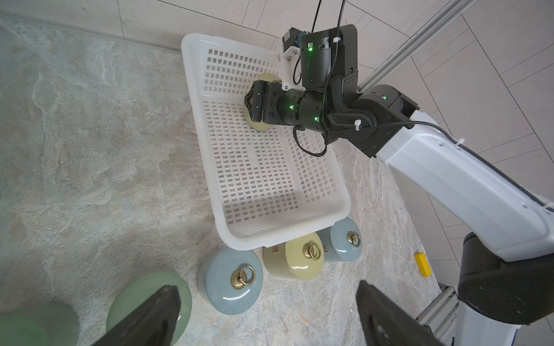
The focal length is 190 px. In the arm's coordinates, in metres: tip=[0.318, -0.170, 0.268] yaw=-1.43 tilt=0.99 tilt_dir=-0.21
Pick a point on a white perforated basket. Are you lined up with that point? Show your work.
White perforated basket: at (196, 119)
Where the gripper would land if lowered vertically: (193, 279)
Offset right in the picture ~ -0.042 m
Offset up in the picture ~ 0.199 m
Picture right, in the arm's axes = (cos(yaw), sin(yaw)) = (cos(-1.43), sin(-1.43)) = (0.140, -0.990)
Picture up, in the arm's axes = (-sin(yaw), cos(yaw)) = (0.990, 0.140)
Move = offset right * picture right + offset up * picture up = -0.042 * (0.140, -0.990) + 0.199 * (0.990, 0.140) = (0.191, 0.069) m
Target = tip + move = (0.318, -0.170) + (0.191, 0.069) = (0.509, -0.101) m
Length of the move = sqrt(0.191**2 + 0.069**2) = 0.203 m
Lined up (within 0.02 m)? 0.203 >= 0.02, so no
